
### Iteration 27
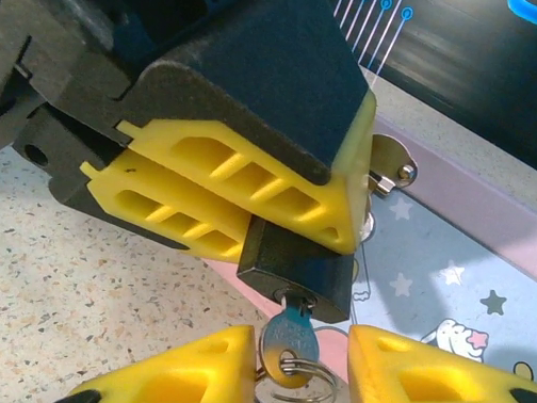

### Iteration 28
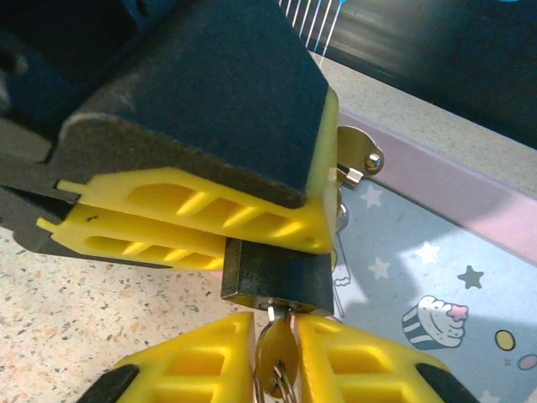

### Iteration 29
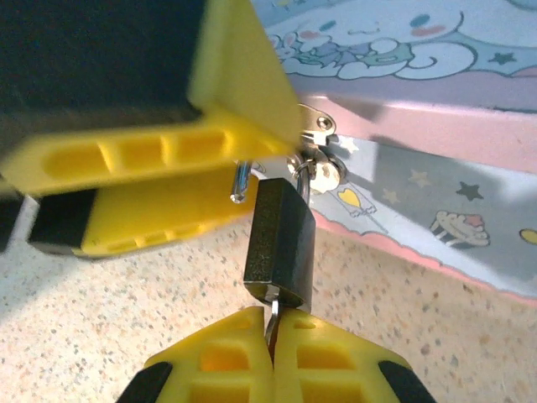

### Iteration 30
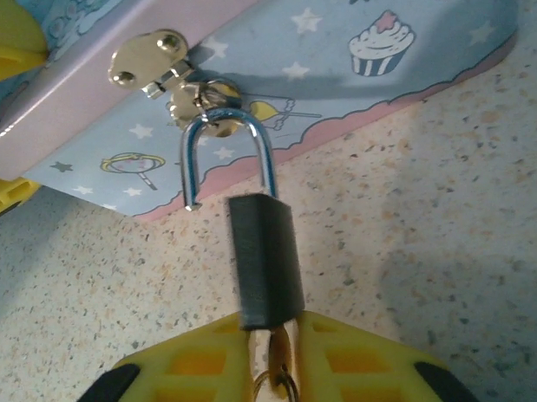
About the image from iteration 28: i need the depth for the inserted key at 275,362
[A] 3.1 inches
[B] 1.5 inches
A
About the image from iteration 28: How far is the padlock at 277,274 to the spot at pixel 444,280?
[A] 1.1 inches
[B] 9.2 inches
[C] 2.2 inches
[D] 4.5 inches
C
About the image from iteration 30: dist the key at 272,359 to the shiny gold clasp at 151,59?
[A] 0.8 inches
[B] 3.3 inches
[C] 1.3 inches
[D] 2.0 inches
B
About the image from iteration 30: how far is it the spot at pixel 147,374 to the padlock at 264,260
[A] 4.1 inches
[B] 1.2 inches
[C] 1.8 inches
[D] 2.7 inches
B
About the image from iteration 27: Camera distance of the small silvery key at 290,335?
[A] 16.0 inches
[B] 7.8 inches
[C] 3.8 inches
C
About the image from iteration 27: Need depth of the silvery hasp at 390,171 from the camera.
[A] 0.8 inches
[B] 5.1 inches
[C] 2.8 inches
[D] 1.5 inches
B
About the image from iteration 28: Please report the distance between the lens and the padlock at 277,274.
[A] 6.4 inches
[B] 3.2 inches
B
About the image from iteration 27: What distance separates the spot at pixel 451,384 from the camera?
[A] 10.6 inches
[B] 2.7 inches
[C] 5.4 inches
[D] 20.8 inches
B
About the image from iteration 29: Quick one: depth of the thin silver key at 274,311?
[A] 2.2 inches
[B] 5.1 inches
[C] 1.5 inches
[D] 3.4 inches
D
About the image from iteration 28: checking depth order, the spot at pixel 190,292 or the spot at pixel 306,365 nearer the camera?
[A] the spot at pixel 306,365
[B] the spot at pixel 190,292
A
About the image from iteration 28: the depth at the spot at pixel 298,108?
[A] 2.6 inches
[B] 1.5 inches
A
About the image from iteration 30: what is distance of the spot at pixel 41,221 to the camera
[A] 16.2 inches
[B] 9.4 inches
B
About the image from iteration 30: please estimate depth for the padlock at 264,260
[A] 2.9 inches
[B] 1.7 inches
A
